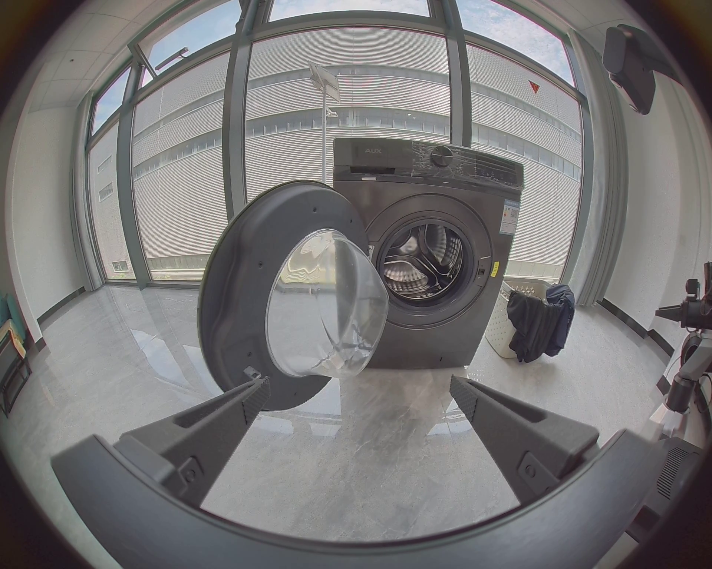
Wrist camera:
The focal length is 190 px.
Tell me the distance from the viewpoint to pixel column 279, row 318.
a) 14.9 cm
b) 27.1 cm
b

Note to self: check how much farther pixel column 217, row 137 is from the camera than pixel column 492, row 212.
a) 50.6 cm
b) 24.8 cm
a

Estimate depth: pixel column 203, row 348.
a) 39.9 cm
b) 19.1 cm
b

